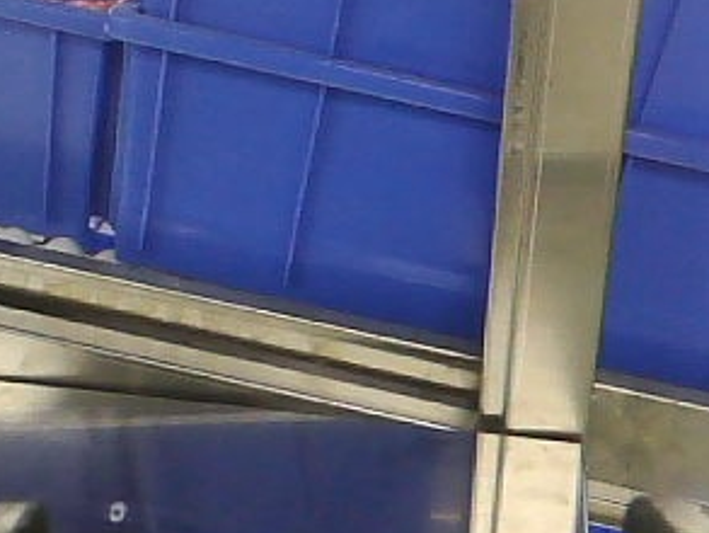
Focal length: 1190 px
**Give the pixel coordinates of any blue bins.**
[359, 107]

